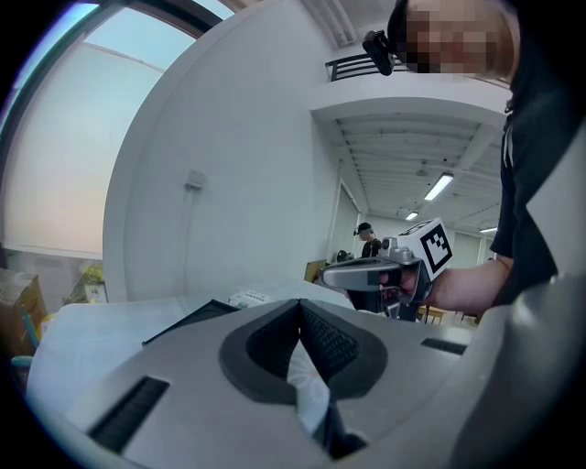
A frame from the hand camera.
Give me the depth of the box at (x=189, y=317). It may not be in the frame, in which case answer "skip".
Answer:
27.3 centimetres
the depth at pixel (x=244, y=186)?
Answer:
79.3 centimetres
